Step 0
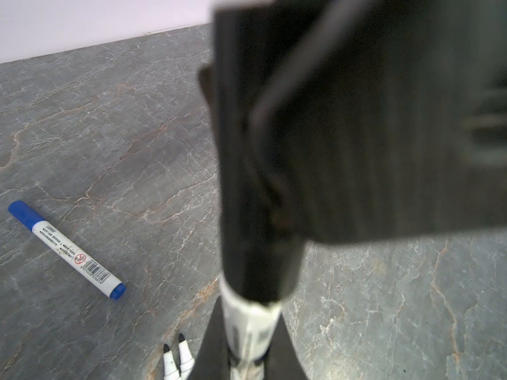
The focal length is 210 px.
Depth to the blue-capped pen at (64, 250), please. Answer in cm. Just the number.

18.6

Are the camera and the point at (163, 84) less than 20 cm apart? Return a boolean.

False

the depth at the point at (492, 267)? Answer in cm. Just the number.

30.9

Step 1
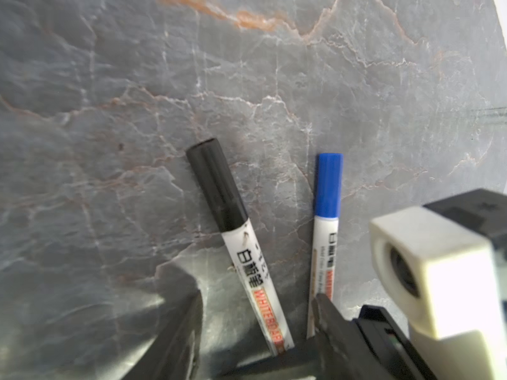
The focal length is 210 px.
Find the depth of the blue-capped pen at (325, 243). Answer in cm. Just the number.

12.5

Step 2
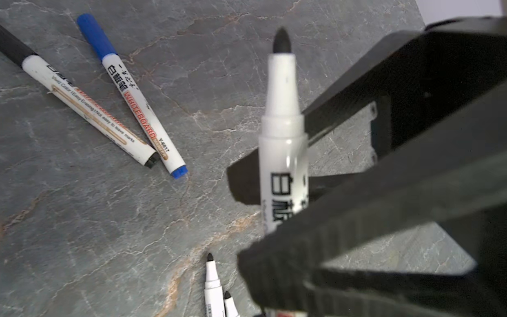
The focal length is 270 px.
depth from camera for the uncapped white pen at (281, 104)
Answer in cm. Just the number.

7.9

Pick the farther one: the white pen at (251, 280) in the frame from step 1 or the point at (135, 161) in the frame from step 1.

white pen at (251, 280) in the frame from step 1

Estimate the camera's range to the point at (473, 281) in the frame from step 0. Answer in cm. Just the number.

29.1

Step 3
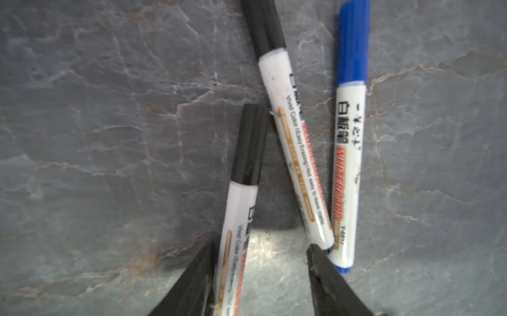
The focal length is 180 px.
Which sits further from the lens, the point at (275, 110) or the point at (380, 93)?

point at (380, 93)

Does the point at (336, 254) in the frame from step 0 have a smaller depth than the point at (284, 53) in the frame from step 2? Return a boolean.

False

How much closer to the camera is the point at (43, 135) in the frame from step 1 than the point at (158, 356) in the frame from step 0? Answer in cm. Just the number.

11.7

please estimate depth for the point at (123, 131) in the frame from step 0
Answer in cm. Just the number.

27.5

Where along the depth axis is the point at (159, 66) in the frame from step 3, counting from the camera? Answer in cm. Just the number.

7.6

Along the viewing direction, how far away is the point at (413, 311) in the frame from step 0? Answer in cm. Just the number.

25.2

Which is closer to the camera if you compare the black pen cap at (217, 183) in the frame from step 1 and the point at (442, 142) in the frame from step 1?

black pen cap at (217, 183) in the frame from step 1

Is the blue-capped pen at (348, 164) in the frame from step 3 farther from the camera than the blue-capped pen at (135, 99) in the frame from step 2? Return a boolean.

False

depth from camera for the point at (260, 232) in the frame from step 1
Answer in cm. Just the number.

11.2

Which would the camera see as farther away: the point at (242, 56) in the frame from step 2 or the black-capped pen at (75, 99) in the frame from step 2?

point at (242, 56) in the frame from step 2

